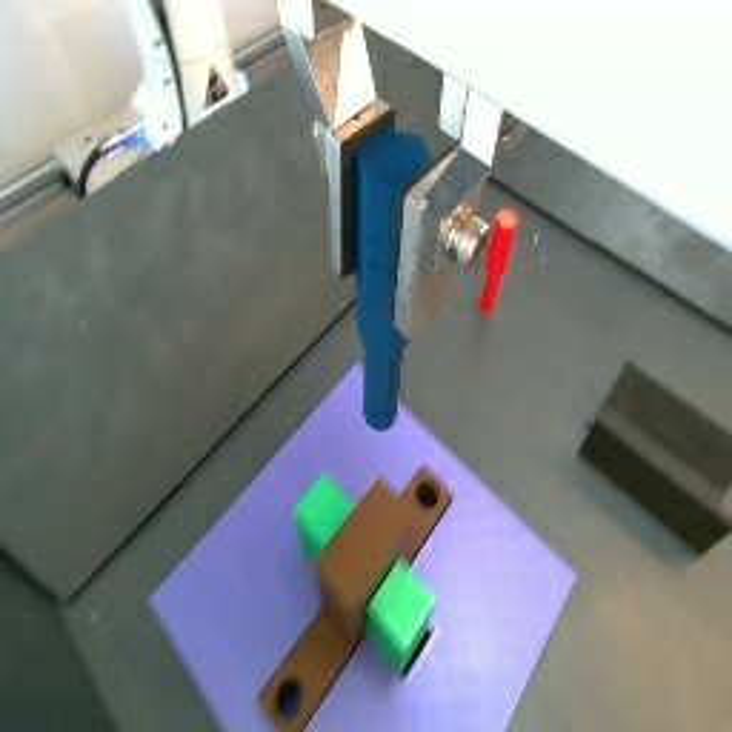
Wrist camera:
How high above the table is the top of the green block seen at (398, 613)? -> Approximately 10.8 cm
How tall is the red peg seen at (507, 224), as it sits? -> Approximately 10.1 cm
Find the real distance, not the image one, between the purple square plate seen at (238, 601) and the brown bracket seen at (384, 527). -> Approximately 13.2 cm
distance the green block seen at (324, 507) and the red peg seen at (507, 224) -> Approximately 29.6 cm
